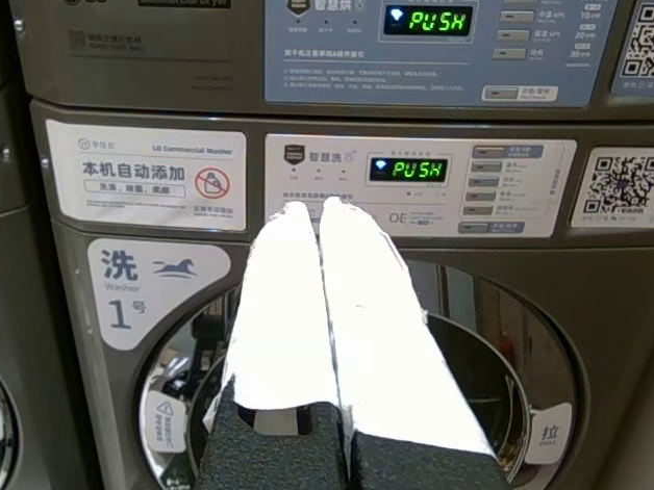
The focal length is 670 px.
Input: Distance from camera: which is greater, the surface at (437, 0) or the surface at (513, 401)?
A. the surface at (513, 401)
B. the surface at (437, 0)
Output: A. the surface at (513, 401)
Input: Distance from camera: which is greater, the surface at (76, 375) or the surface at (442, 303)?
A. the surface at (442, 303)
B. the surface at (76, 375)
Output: B. the surface at (76, 375)
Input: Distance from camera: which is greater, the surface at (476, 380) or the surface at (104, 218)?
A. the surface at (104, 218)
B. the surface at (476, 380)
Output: B. the surface at (476, 380)
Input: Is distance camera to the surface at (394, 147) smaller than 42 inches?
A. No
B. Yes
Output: B. Yes
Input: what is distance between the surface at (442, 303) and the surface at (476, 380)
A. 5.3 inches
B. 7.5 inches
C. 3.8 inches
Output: A. 5.3 inches
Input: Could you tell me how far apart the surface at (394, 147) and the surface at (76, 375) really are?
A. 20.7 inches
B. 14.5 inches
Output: A. 20.7 inches
